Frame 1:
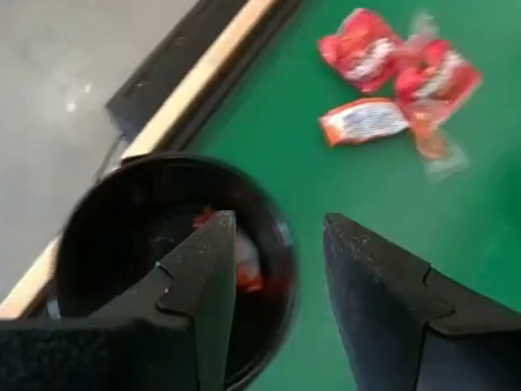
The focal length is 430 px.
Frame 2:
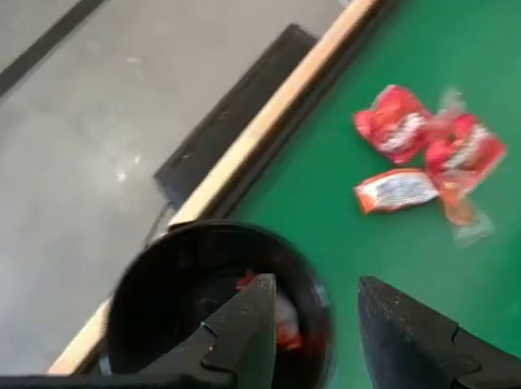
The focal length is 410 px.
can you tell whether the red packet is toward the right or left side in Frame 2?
right

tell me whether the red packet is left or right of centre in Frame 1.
right

